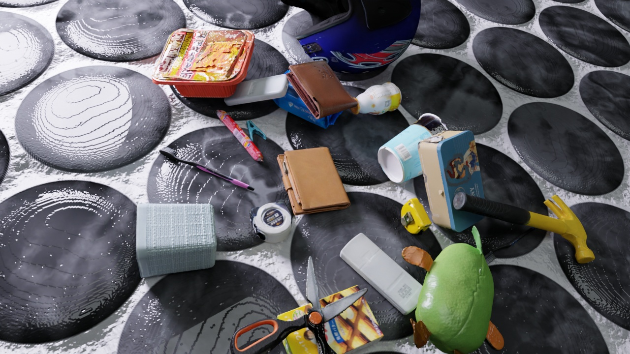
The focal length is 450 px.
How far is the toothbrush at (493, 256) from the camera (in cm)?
83.4
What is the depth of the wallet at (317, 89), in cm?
89.0
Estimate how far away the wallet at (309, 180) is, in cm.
82.9
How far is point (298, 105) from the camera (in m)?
0.909
